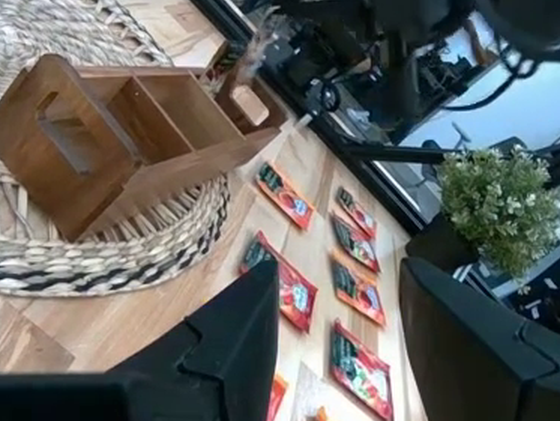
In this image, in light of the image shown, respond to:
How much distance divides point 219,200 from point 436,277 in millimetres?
320

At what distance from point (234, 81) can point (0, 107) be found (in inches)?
7.88

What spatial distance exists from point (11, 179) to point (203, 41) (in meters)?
0.419

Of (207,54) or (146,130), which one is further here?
(207,54)

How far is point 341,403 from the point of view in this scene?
36.2 centimetres

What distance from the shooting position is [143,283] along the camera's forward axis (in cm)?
28.5

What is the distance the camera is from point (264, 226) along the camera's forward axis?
0.441m

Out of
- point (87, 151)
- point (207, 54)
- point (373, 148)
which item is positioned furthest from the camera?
point (373, 148)

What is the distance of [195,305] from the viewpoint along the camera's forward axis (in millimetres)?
310

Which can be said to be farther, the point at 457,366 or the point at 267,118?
the point at 267,118

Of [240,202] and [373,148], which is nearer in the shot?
[240,202]

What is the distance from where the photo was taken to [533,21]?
25.1cm

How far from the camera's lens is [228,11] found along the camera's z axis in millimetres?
735

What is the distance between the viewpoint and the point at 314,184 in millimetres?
606

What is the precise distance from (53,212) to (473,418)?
24.3 centimetres

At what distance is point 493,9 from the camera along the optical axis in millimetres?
273

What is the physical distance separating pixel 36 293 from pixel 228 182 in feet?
0.761

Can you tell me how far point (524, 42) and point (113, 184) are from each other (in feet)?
0.758

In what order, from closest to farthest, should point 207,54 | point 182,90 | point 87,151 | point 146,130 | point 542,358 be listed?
point 542,358
point 87,151
point 146,130
point 182,90
point 207,54

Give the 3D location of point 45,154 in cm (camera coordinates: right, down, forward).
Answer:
(-11.9, -2.9, 25.2)

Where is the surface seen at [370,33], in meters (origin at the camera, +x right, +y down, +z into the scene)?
(0.064, -0.125, 0.339)

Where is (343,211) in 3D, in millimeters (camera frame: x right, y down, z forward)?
(81, 1, 618)

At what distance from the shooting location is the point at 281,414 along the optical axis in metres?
0.308
